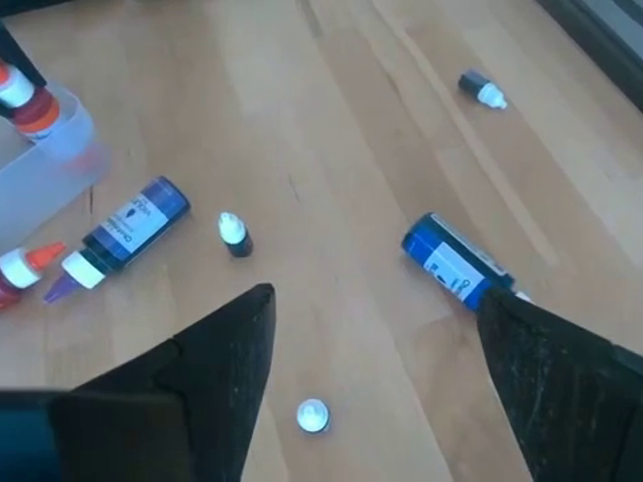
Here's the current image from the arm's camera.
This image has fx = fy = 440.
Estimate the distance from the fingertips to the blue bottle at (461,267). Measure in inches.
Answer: I estimate 7.7 inches.
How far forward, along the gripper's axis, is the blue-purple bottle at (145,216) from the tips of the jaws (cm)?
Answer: Roughly 21.1 centimetres ahead of the tips.
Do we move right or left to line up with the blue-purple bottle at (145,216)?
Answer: Hmm, left.
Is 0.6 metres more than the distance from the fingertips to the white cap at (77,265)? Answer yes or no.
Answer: Yes
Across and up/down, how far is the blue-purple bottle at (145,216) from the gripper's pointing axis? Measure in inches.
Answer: The gripper should go 6.0 inches left and 1.6 inches down.
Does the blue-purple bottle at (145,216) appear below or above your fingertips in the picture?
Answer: The blue-purple bottle at (145,216) appears above the fingertips in the picture.
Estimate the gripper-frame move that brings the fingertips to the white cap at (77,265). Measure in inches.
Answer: The TCP reaches the white cap at (77,265) after a tool-frame translation of 7.6 inches left, 2.7 inches down and 7.3 inches forward.
